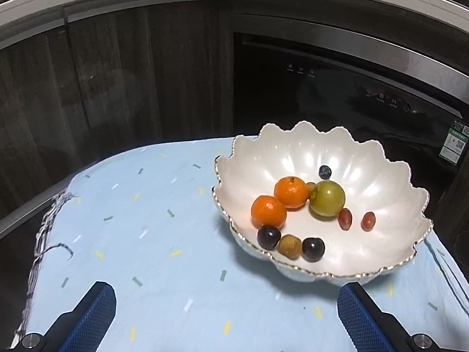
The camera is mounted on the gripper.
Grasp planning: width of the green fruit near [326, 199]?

I'd put it at 0.045 m.

